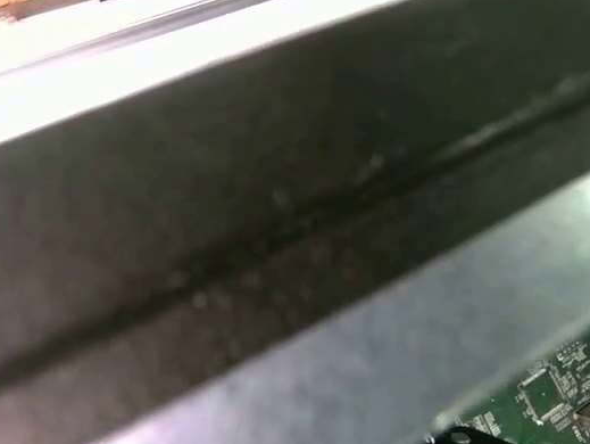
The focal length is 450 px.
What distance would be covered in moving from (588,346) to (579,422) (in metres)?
0.031

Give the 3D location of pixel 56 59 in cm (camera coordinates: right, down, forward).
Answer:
(-10.0, -6.8, 19.2)

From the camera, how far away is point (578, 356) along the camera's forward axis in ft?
0.595

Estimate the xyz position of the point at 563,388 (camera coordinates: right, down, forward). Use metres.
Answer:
(0.109, 0.068, 0.178)

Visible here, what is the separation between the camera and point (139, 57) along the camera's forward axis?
0.651 ft

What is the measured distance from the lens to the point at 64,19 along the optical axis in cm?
19.4

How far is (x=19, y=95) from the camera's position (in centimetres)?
18.7

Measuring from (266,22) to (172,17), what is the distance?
43 mm

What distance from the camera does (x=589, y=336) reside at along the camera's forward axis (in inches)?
7.22

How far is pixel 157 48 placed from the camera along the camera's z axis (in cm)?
20.0

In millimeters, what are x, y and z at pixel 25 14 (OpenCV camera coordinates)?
(-111, -86, 189)

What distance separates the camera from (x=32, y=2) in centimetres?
18.7

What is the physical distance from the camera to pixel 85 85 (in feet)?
0.631

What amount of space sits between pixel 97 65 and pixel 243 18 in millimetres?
68

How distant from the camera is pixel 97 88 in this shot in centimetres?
19.3
